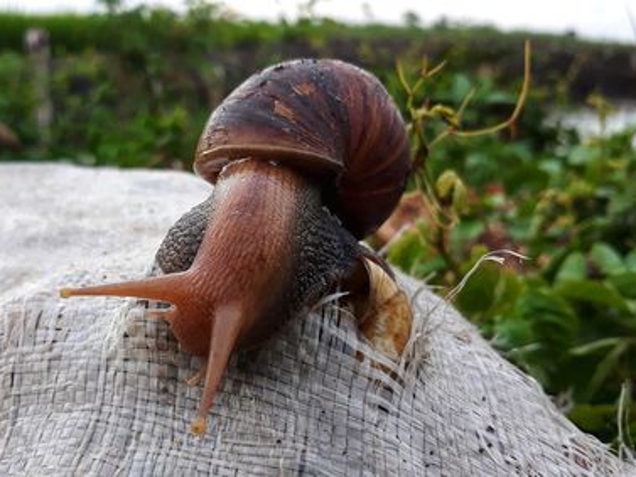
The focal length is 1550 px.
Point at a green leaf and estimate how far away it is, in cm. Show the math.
Position in the image: (591, 294)
Endpoints: (555, 285), (626, 304)
Size in the image = sqrt((626 - 555)**2 + (304 - 285)**2) = 73 px
True size ~ 3.5 cm
Distance from the camera = focal length * true size / size in the image = 1550 * 3.5 / 73 = 74.3 cm
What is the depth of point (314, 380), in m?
0.523
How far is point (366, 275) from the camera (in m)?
0.554
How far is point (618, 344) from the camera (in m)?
0.750
